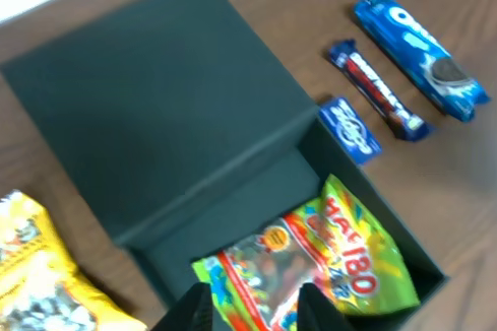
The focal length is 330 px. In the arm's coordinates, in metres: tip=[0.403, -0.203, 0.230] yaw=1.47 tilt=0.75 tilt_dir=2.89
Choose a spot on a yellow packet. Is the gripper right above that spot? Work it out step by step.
Yellow packet: pixel (7, 287)
Going straight down, the gripper lands at: (216, 286)
Error right in the picture ≈ -0.162 m
Error up in the picture ≈ -0.003 m
Picture right, in the arm's axes = (cos(yaw), sin(yaw)) = (cos(1.47), sin(1.47)) = (0.101, 0.995)
Picture up, in the arm's axes = (-sin(yaw), cos(yaw)) = (-0.995, 0.101)
Move = error right × picture right + error up × picture up = -0.162 × (0.101, 0.995) + (-0.003) × (-0.995, 0.101) = (-0.013, -0.161) m
Target = tip + move = (0.403, -0.203) + (-0.013, -0.161) = (0.390, -0.364) m
Distance to move = √((-0.013)² + (-0.161)²) = 0.162 m
Lined up (within 0.02 m)? 0.162 ≥ 0.02, so no
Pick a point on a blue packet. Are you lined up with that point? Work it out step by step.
Blue packet: pixel (454, 90)
Going straight down, the gripper lands at: (216, 286)
Error right in the picture ≈ 0.258 m
Error up in the picture ≈ 0.214 m
Picture right, in the arm's axes = (cos(yaw), sin(yaw)) = (cos(1.47), sin(1.47)) = (0.101, 0.995)
Picture up, in the arm's axes = (-sin(yaw), cos(yaw)) = (-0.995, 0.101)
Move = error right × picture right + error up × picture up = 0.258 × (0.101, 0.995) + 0.214 × (-0.995, 0.101) = (-0.187, 0.278) m
Target = tip + move = (0.403, -0.203) + (-0.187, 0.278) = (0.216, 0.075) m
Distance to move = √((-0.187)² + 0.278²) = 0.335 m
Lined up (within 0.02 m)? 0.335 ≥ 0.02, so no
